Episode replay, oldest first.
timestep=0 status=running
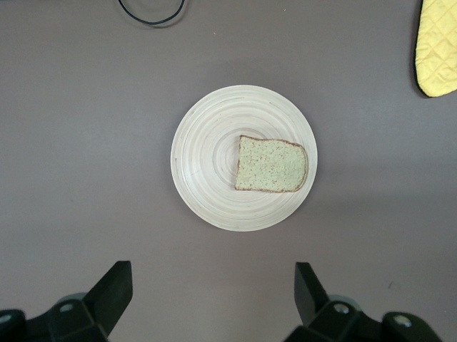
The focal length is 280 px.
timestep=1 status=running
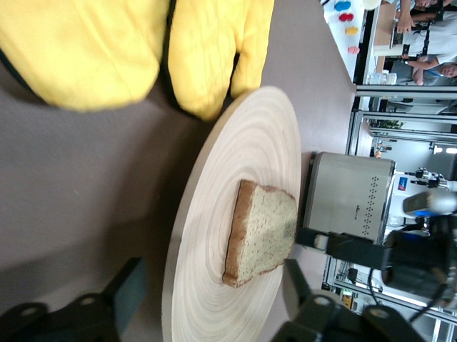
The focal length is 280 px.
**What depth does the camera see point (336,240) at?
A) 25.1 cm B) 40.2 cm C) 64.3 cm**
B

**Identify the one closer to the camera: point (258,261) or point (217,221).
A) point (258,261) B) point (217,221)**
B

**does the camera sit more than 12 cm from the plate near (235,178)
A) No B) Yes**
B

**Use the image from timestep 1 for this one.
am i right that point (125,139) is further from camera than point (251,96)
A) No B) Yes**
A

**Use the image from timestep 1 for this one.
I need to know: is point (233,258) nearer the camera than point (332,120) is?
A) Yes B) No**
A

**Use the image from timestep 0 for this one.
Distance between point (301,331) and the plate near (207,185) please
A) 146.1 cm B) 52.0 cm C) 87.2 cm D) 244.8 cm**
B

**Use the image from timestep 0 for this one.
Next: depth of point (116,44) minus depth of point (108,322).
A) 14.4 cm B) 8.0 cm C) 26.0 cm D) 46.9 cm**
D

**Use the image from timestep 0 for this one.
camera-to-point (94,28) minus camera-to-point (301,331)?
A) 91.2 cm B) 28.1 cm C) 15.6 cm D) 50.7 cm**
D

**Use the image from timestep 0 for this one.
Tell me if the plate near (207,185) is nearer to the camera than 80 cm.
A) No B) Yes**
B

